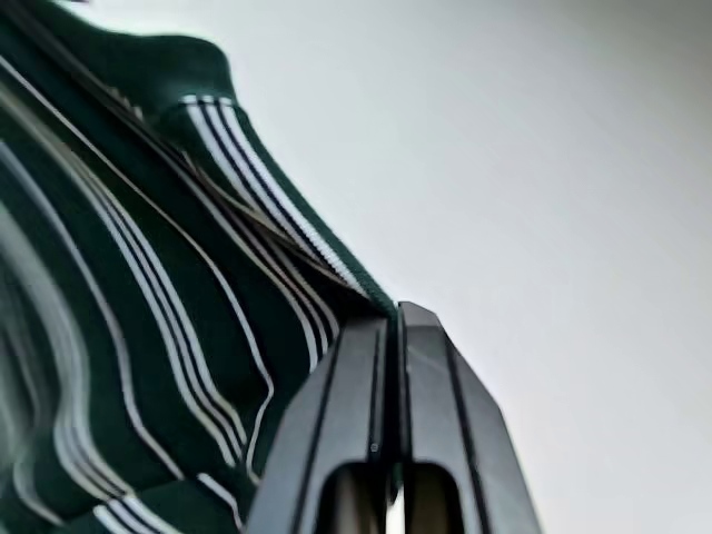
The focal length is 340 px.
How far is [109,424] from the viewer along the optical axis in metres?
0.167

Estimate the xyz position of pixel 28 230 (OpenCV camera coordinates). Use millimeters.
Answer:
(-173, -29, 172)

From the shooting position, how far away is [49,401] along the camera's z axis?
17.1 cm

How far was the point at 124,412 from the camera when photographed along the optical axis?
0.169 meters

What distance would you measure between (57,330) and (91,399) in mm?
41

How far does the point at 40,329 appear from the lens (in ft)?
0.571

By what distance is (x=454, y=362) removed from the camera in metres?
0.069

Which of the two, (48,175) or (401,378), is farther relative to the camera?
(48,175)

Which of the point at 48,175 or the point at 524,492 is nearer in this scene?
the point at 524,492

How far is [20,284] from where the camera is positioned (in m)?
0.172

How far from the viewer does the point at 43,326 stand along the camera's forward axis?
0.174m

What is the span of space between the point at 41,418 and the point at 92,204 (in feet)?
0.372

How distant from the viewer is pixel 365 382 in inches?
2.59

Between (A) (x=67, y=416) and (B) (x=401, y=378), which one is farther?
(A) (x=67, y=416)

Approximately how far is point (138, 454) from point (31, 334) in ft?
0.278

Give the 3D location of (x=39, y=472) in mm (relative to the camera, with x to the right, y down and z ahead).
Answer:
(-160, 91, 162)

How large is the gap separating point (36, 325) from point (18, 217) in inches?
2.21

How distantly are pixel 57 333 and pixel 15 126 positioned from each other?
0.108m

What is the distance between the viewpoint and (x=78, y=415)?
0.553 ft

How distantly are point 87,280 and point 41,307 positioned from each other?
29 mm

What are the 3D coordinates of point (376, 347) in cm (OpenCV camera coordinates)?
(0.3, 1.3, 7.3)
